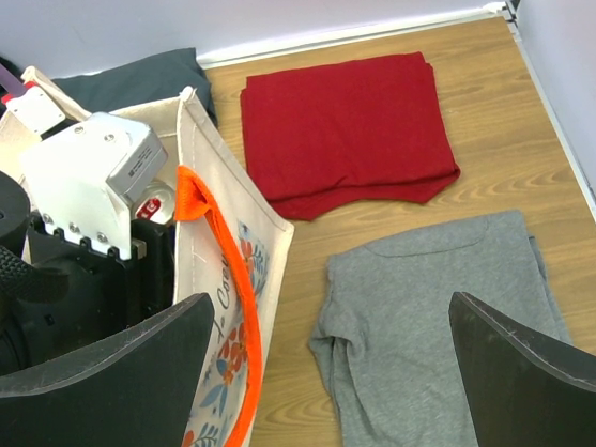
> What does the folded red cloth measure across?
I'd say 27.0 cm.
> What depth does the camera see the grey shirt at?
The grey shirt sits about 43.2 cm away.
